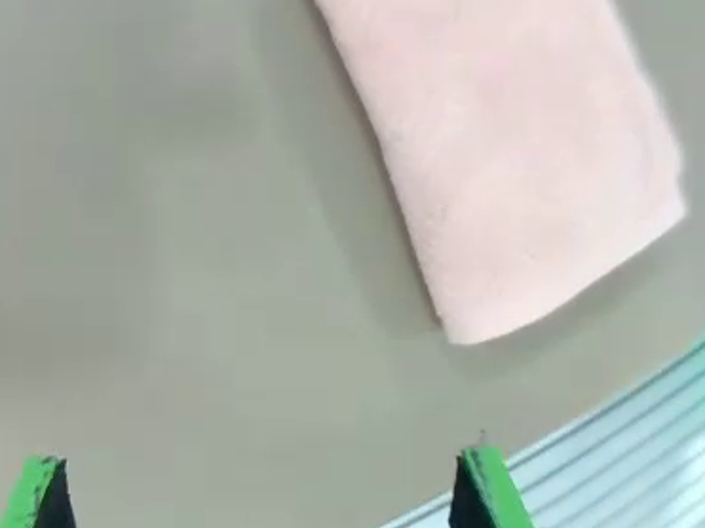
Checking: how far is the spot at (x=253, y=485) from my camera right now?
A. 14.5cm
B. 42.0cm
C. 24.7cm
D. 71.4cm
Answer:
B. 42.0cm
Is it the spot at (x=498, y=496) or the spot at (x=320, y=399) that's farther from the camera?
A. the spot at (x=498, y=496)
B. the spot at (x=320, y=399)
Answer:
B. the spot at (x=320, y=399)
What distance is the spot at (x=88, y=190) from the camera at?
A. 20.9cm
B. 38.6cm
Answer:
B. 38.6cm
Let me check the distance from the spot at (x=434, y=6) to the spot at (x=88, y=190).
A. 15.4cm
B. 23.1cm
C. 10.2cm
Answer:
B. 23.1cm
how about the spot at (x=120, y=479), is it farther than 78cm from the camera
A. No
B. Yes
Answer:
A. No
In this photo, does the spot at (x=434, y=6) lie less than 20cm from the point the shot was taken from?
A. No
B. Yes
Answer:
A. No
